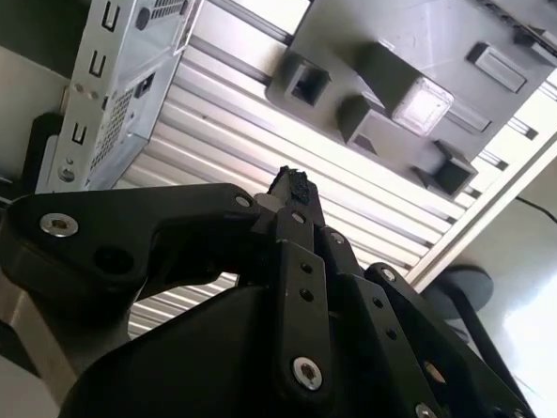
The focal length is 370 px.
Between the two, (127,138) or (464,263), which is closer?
(127,138)

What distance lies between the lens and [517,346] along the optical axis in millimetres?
1808

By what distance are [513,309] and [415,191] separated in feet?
5.36

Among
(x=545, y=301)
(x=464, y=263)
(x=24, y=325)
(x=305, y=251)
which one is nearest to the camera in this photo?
(x=24, y=325)

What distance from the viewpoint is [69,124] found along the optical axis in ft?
0.60

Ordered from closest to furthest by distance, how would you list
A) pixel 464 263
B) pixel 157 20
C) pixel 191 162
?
1. pixel 157 20
2. pixel 191 162
3. pixel 464 263

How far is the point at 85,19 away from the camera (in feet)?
0.87

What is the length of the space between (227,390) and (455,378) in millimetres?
56

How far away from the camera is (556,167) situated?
1.29 m

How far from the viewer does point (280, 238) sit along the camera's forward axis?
0.10m

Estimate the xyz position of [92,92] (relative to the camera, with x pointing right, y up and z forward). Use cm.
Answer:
(-8.8, 5.5, 17.4)

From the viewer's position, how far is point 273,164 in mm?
384

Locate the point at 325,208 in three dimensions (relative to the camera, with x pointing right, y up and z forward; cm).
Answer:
(5.2, 0.1, 41.3)

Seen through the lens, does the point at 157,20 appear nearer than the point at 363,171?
Yes

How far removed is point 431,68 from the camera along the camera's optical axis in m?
0.32

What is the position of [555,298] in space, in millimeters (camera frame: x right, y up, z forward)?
(1243, -400, 1640)

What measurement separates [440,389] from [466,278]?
1.62 meters

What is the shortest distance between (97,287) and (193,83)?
0.31 meters

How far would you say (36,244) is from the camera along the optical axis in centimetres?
6.4

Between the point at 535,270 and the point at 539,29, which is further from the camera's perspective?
the point at 535,270

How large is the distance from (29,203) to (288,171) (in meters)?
0.10

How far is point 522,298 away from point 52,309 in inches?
77.32

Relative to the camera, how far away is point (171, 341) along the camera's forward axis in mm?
65
